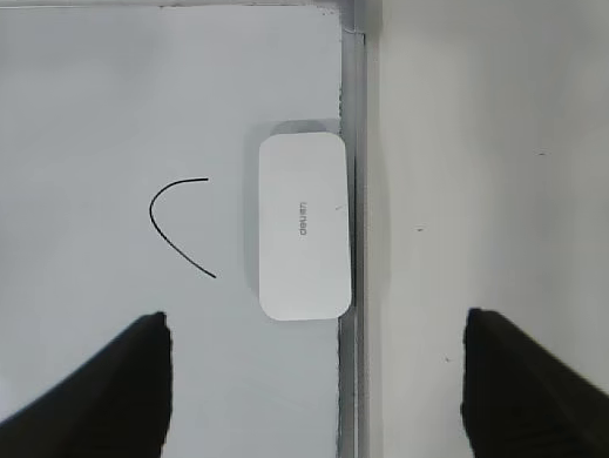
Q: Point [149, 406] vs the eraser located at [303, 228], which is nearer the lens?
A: point [149, 406]
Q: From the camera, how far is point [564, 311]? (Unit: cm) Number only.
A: 40
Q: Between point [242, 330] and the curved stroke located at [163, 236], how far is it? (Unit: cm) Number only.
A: 9
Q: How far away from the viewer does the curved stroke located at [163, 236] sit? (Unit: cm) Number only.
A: 43
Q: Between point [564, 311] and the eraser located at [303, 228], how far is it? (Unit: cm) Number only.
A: 19
